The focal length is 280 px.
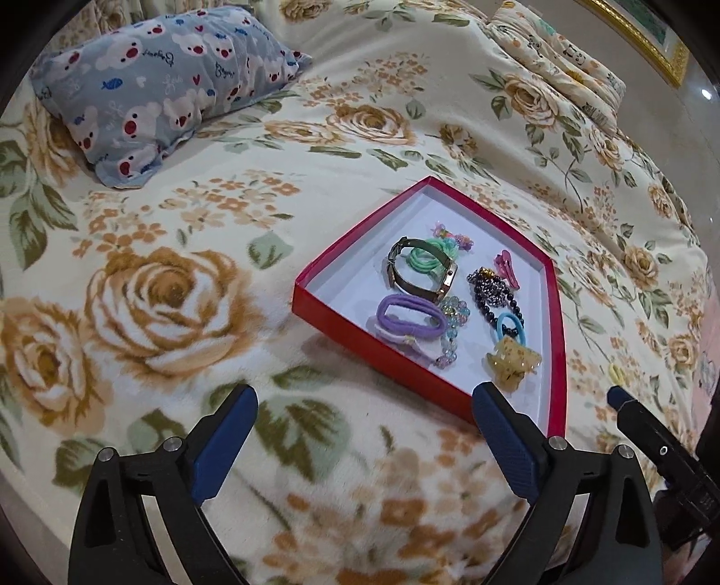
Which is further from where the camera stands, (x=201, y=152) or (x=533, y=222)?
(x=533, y=222)

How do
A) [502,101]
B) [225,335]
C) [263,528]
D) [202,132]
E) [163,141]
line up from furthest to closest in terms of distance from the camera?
1. [502,101]
2. [202,132]
3. [163,141]
4. [225,335]
5. [263,528]

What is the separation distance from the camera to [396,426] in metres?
0.15

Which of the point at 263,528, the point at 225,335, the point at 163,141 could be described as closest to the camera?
the point at 263,528

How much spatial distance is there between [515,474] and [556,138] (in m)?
0.75

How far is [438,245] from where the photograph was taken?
25.9 cm

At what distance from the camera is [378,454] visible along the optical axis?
0.14 meters

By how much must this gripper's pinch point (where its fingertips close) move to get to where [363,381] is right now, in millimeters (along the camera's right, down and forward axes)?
(-1, 12, 43)

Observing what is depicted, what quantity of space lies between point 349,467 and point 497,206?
1.647 ft

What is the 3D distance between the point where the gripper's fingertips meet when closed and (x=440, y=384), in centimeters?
4.8

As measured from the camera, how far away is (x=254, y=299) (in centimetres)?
21.0

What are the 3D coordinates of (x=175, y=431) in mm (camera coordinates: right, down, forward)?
(-129, 84, 143)

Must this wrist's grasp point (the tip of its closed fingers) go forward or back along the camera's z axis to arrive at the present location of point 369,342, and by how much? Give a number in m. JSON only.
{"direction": "forward", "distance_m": 0.026}

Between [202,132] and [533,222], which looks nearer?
[202,132]

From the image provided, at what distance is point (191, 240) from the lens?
22.0 centimetres

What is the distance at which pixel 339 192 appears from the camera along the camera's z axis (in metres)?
0.32

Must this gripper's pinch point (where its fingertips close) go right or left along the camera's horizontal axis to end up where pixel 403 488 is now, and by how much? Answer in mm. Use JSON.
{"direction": "right", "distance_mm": 21}

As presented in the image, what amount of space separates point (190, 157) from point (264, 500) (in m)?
0.43

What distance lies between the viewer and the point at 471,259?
0.29 metres

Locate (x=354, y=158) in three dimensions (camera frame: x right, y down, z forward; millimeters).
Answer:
(-17, -247, 410)

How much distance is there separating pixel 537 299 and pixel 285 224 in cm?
30.2

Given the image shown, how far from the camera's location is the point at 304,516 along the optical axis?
0.12 metres

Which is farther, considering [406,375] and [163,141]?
[163,141]

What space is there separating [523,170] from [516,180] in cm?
3.1

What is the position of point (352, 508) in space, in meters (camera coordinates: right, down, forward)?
(-0.007, 0.104, 0.117)

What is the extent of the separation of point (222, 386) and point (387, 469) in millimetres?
123

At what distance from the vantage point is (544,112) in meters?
0.44
